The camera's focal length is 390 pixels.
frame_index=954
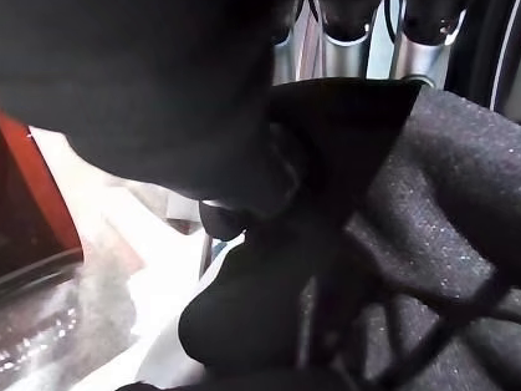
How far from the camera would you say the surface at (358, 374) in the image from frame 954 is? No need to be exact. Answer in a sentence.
The estimated depth of the surface at (358, 374) in the image from frame 954 from the camera is 8 cm.
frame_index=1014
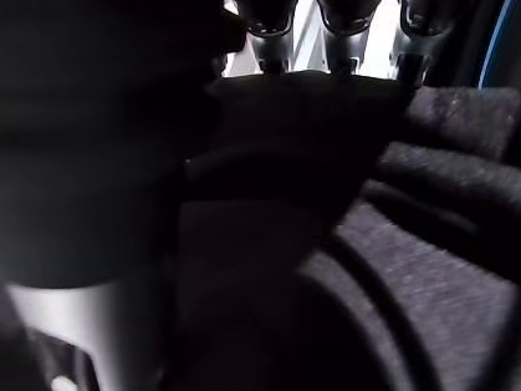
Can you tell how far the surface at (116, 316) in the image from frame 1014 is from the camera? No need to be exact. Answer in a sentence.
Looking through the camera, the surface at (116, 316) in the image from frame 1014 is about 7 cm away.
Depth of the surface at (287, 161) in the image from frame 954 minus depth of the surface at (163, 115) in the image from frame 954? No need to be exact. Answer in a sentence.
Measured from the camera, the surface at (287, 161) in the image from frame 954 sits behind the surface at (163, 115) in the image from frame 954 by 3 cm.
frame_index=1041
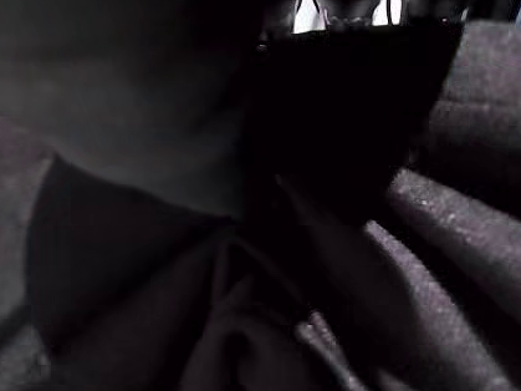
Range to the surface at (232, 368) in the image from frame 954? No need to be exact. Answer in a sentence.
The surface at (232, 368) in the image from frame 954 has a depth from the camera of 9 cm.
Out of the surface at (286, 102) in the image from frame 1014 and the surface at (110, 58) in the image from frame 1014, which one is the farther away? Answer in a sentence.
Given the surface at (286, 102) in the image from frame 1014 and the surface at (110, 58) in the image from frame 1014, the farther one from the lens is the surface at (286, 102) in the image from frame 1014.
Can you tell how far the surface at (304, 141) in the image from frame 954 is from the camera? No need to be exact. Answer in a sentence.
In camera coordinates, the surface at (304, 141) in the image from frame 954 has a depth of 10 cm.
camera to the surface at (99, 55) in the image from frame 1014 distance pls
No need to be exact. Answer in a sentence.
The surface at (99, 55) in the image from frame 1014 lies at roughly 5 cm from the camera.
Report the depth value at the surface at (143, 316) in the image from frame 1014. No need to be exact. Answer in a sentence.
Seen from the camera, the surface at (143, 316) in the image from frame 1014 lies at a depth of 7 cm.
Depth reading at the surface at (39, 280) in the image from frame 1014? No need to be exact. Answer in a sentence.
From the lens, the surface at (39, 280) in the image from frame 1014 is about 6 cm away.
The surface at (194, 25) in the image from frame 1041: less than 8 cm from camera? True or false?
true
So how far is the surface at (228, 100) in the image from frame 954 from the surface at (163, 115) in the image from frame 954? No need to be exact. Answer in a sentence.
The surface at (163, 115) in the image from frame 954 lies at a distance from the surface at (228, 100) in the image from frame 954 of about 1 cm.
